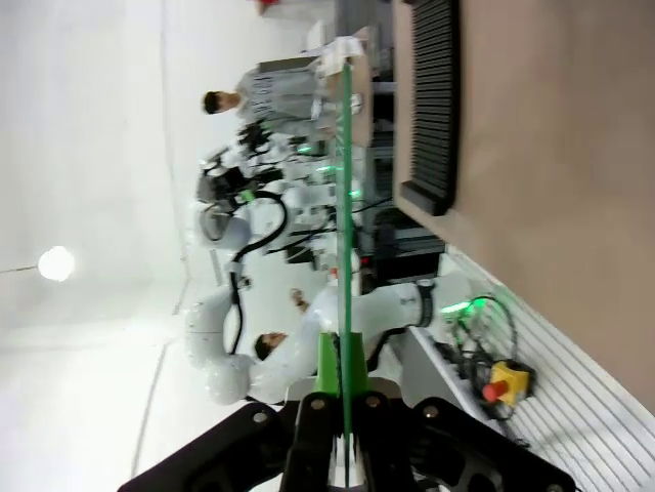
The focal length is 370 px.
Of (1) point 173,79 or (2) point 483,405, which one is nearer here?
(2) point 483,405

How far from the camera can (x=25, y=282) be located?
4.14 meters

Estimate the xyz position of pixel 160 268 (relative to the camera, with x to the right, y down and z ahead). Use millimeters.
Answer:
(-2381, 219, 4827)

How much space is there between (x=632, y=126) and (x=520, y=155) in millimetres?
207

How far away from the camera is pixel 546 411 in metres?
0.62

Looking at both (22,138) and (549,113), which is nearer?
(549,113)

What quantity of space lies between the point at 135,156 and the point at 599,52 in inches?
187.41

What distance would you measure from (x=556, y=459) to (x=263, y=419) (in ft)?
2.57

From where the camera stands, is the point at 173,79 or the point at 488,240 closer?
the point at 488,240

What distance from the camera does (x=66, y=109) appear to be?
349.1cm

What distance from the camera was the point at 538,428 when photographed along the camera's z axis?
2.101 ft

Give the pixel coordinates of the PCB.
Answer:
(346,194)

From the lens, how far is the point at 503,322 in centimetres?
78.3

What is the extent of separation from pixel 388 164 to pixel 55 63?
169.17 inches

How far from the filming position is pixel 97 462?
218.7 centimetres

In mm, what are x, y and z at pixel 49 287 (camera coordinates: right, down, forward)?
(-4068, 510, 4258)

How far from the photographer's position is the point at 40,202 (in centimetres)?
379.6

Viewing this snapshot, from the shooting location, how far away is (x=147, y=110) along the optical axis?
3874 mm
